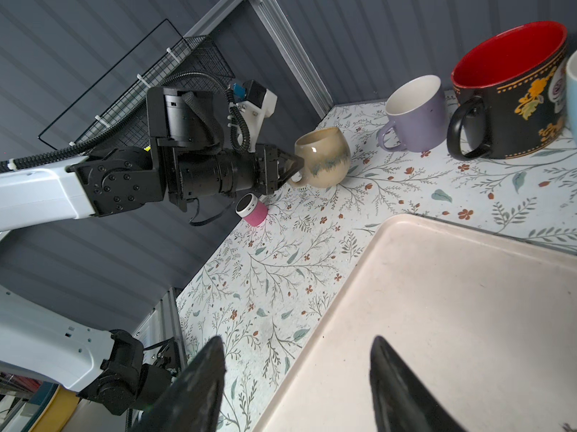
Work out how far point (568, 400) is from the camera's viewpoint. In this image, the depth of point (568, 400) is roughly 17.6 cm.
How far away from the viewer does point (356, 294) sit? From the viewpoint of this photo, point (356, 294) is 33.9 cm away.
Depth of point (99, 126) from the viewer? Seen from the camera, point (99, 126) lies at a depth of 55.5 cm.
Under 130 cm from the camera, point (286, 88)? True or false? true
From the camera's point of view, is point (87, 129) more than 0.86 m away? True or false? false
